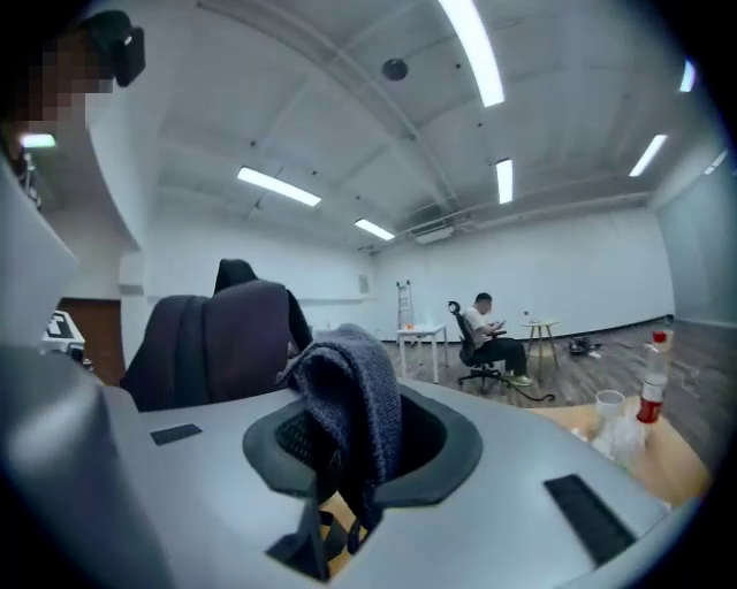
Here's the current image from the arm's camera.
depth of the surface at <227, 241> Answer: 2.63 m.
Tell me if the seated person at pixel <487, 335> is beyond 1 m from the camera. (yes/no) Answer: Yes.
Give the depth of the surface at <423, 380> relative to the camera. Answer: 2.42 m.
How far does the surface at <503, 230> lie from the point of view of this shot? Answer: 3.33 m.
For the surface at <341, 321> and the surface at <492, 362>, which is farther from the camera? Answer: The surface at <341, 321>.
